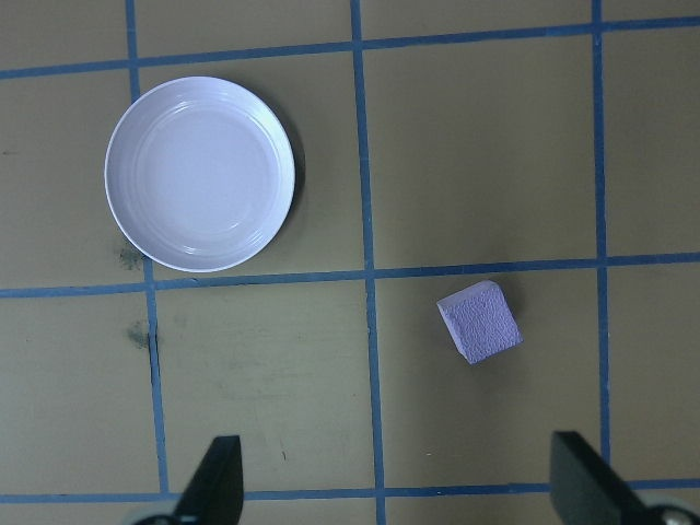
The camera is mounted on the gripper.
Q1. Report the depth value at the lavender plate. Answer in millimeters. Tell me briefly.
A1. From the viewpoint of this photo, the lavender plate is 539 mm away.

Q2. I'm about to grab the lavender plate. How wide is it, in millimeters? Tell me briefly.
A2. The estimated width of the lavender plate is 197 mm.

Q3. depth of the light purple block
Answer in millimeters. Tell me briefly.
A3. Relative to the camera, the light purple block sits at a depth of 472 mm.

